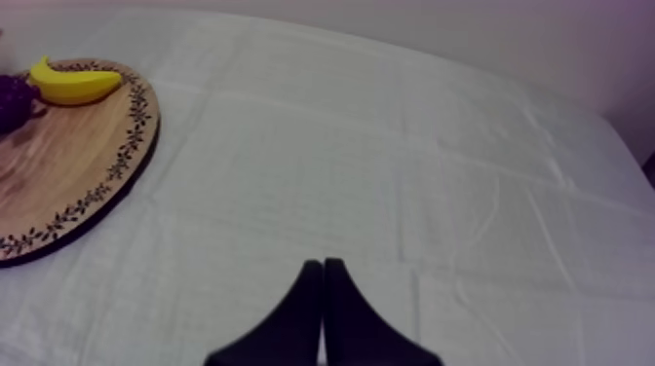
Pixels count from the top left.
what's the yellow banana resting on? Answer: a round wooden board
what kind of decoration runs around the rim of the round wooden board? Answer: it has a dark pattern of leafy vines around its rim.
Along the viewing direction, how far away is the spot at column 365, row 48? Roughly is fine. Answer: 58 centimetres from the camera.
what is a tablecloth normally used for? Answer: covering and protecting a table
